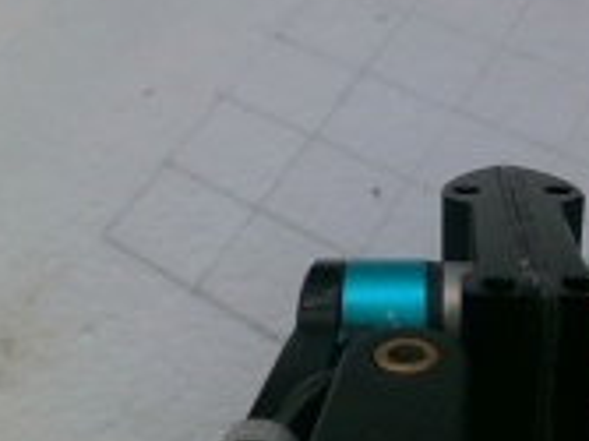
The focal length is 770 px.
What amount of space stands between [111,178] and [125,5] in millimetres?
51

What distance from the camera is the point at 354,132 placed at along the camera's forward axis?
0.524 ft

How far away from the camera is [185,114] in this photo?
17.2 cm

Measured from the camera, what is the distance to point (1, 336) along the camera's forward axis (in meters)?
0.153

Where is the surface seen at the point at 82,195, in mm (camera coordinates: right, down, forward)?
(-42, -5, 167)

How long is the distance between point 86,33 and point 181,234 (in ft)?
0.212

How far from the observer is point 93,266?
0.157 meters

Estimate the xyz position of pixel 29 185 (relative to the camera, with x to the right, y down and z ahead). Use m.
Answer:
(-0.054, -0.008, 0.171)

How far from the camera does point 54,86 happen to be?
18.5cm

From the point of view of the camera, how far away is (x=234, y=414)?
135mm

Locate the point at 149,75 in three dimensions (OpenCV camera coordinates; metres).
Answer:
(-0.032, -0.033, 0.180)

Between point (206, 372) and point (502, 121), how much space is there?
7.5cm

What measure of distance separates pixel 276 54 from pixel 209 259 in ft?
0.171

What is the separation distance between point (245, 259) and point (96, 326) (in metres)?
0.029

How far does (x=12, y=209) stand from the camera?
16.8cm

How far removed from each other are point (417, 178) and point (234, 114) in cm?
4.4

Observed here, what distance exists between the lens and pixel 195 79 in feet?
0.580

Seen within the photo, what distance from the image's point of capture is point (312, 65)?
17.2 cm
